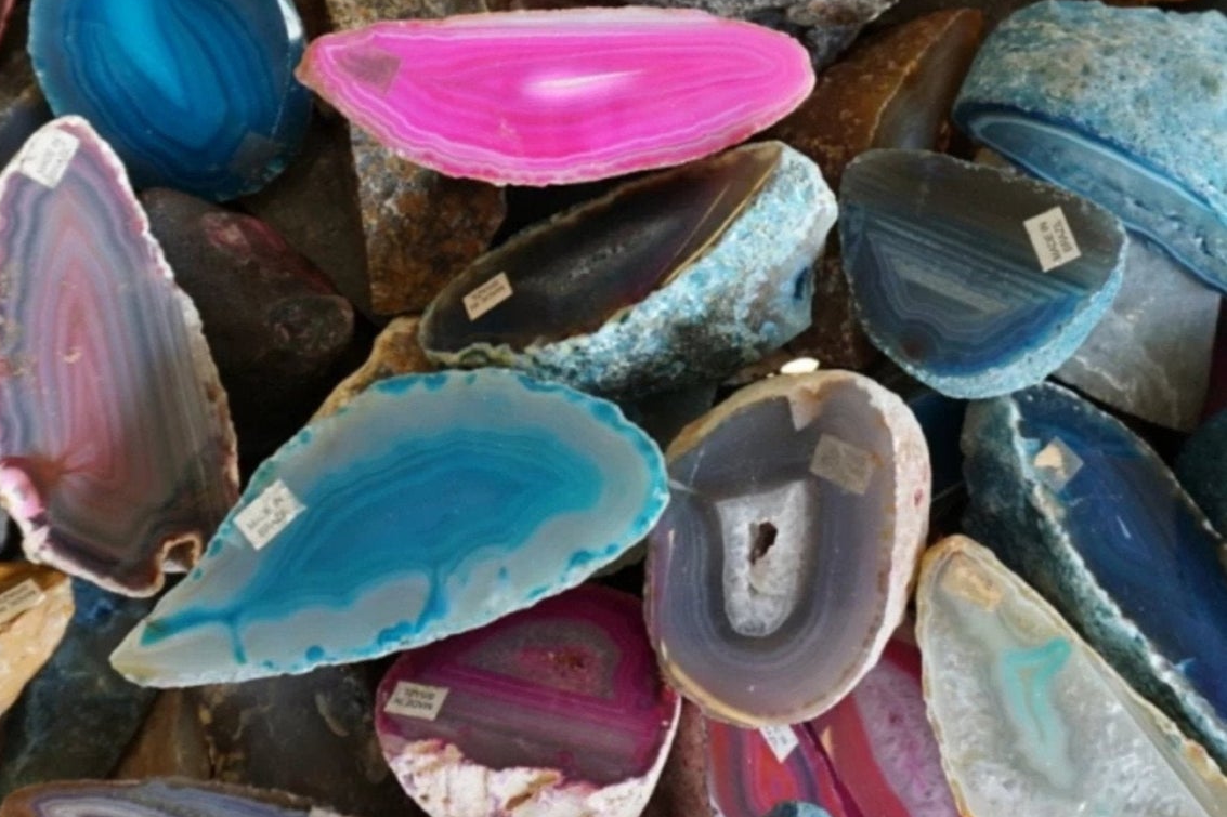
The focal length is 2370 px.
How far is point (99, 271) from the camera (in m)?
0.47
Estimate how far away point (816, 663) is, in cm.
42.8
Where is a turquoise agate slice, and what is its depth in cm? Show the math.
Position in the image: (404, 529)
Endpoints: (113, 660), (639, 431)
Apparent span = √((639 - 113)² + (660 - 431)²) = 574 px
Real span ≈ 10.5 cm
Depth = focal length × real span / apparent span = 2370 × 10.5 / 574 = 43.4 cm
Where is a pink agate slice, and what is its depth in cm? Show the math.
Position in the image: (561, 88)
Endpoints: (312, 88), (809, 88)
Apparent span = 809 - 312 = 497 px
Real span ≈ 9.7 cm
Depth = focal length × real span / apparent span = 2370 × 9.7 / 497 = 46.3 cm
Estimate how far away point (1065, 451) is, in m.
0.46
